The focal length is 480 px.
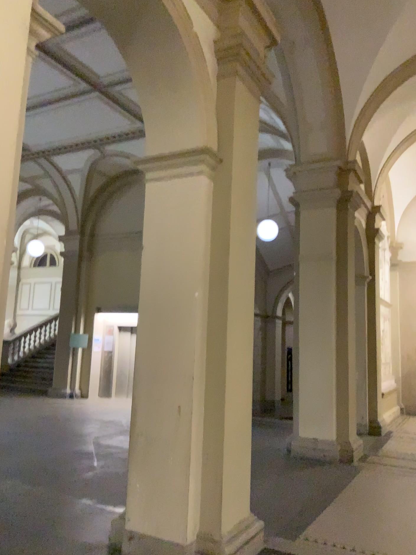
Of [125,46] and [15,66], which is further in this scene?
[125,46]

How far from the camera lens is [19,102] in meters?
2.05

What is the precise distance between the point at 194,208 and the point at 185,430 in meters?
1.73

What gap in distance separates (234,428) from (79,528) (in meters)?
1.62

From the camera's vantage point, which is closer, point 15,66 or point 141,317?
point 15,66

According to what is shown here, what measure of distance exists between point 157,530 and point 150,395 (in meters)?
0.98

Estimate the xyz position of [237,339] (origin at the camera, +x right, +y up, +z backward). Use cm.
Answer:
(25, -53, -403)

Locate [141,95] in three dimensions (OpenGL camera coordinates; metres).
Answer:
(-0.57, 1.56, -4.07)

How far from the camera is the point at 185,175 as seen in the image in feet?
12.8

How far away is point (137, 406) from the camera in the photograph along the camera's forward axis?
3.85 metres

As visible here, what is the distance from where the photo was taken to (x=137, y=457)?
12.3ft

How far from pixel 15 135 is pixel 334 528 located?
13.5ft

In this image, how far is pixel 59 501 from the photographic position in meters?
4.54

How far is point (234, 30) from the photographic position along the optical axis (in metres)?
4.15

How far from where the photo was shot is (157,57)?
12.5 ft

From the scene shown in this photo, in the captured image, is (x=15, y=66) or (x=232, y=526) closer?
(x=15, y=66)

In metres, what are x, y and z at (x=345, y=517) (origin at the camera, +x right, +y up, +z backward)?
(1.30, -2.26, -4.49)

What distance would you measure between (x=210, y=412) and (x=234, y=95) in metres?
2.72

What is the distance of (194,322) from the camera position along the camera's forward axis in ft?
12.2

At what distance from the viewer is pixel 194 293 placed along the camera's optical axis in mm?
3745

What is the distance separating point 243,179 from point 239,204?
0.23 metres
